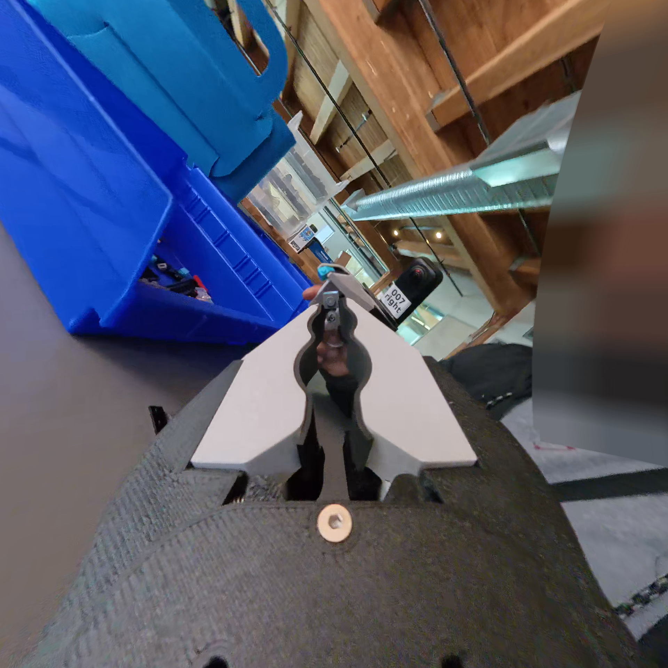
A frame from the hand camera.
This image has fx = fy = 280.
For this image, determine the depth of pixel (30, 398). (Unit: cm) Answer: 12
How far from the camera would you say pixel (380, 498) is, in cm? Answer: 28
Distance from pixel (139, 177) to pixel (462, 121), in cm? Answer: 432
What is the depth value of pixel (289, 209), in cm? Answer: 161
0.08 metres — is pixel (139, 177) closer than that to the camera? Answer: nope
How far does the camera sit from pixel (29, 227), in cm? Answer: 17
